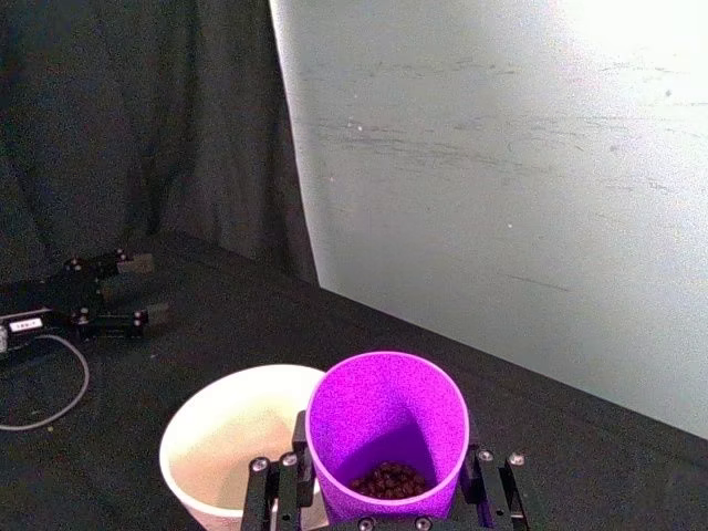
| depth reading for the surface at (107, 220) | 0.848 m |
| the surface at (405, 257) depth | 0.907 m |
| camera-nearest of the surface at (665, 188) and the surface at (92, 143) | the surface at (665, 188) |
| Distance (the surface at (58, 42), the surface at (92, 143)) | 0.164 m |
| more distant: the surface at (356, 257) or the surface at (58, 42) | the surface at (356, 257) |
